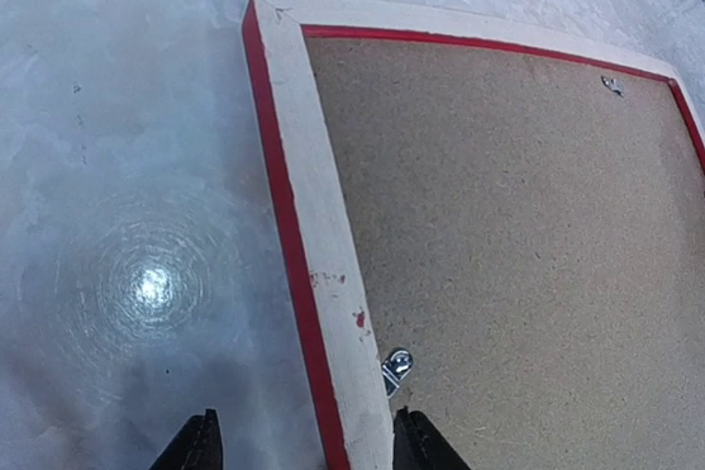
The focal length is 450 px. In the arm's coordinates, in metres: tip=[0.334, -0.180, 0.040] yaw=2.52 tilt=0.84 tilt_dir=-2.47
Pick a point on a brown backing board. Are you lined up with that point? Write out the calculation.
Brown backing board: at (525, 204)
Spot straight below the gripper: (274, 418)
Gap right in the image ≈ 0.102 m
Gap up in the image ≈ 0.073 m
Image right, in the arm's axes = (cos(yaw), sin(yaw)) = (cos(2.52), sin(2.52)) = (-0.813, 0.582)
Image up, in the arm's axes = (-sin(yaw), cos(yaw)) = (-0.582, -0.813)
Move = gap right × image right + gap up × image up = 0.102 × (-0.813, 0.582) + 0.073 × (-0.582, -0.813) = (-0.125, 0.000) m
Goal = tip + move = (0.334, -0.180) + (-0.125, 0.000) = (0.209, -0.180) m
Length of the move = √((-0.125)² + 0.000²) = 0.125 m
Lined up (within 0.02 m)? 0.125 ≥ 0.02, so no
